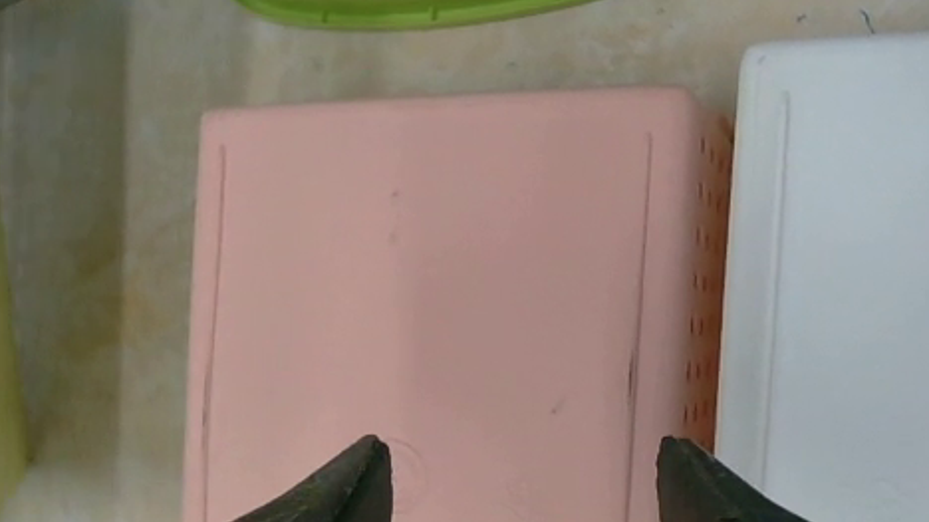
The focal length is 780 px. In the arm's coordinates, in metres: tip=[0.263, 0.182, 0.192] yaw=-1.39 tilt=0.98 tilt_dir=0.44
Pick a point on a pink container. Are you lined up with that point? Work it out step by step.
Pink container: at (475, 280)
Where the gripper would land, going straight down: (644, 430)
Gap right in the picture ≈ -0.056 m
Gap up in the picture ≈ 0.048 m
Picture right, in the arm's axes = (cos(yaw), sin(yaw)) = (cos(-1.39), sin(-1.39)) = (0.180, -0.984)
Picture up, in the arm's axes = (-sin(yaw), cos(yaw)) = (0.984, 0.180)
Move = gap right × picture right + gap up × picture up = -0.056 × (0.180, -0.984) + 0.048 × (0.984, 0.180) = (0.037, 0.064) m
Target = tip + move = (0.263, 0.182) + (0.037, 0.064) = (0.300, 0.246) m
Length of the move = √(0.037² + 0.064²) = 0.074 m
Lined up (within 0.02 m)? 0.074 ≥ 0.02, so no
